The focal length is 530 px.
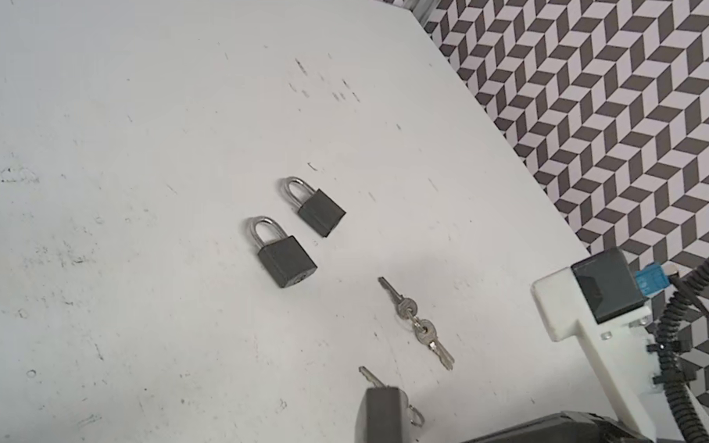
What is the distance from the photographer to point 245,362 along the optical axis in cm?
29.7

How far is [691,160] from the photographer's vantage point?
0.633m

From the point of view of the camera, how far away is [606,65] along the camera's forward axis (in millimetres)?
694

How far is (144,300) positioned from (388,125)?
349mm

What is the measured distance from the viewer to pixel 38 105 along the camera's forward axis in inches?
13.43

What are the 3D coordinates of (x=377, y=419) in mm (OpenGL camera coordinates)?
(5, -38, -102)

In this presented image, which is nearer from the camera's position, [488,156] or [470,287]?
[470,287]

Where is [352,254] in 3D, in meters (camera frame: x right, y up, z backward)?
(0.001, -0.028, -0.407)

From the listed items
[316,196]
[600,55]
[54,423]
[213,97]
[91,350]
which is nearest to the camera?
[54,423]

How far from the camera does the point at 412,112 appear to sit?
0.622 metres

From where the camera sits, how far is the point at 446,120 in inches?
25.79

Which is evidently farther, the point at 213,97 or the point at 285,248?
the point at 213,97

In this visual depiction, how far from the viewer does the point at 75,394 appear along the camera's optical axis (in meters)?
0.239

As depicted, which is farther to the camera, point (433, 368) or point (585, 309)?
point (433, 368)

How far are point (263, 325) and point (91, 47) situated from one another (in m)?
0.235

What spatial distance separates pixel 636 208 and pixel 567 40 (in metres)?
0.228

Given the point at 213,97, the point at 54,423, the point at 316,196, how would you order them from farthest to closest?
the point at 213,97 → the point at 316,196 → the point at 54,423

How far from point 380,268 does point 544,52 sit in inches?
18.92

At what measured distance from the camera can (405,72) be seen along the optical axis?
0.681 m

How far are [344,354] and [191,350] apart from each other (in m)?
0.101

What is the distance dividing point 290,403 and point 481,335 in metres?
0.198

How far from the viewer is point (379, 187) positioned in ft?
1.595

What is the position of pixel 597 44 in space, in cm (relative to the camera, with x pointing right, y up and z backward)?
(31.6, 20.8, -70.0)
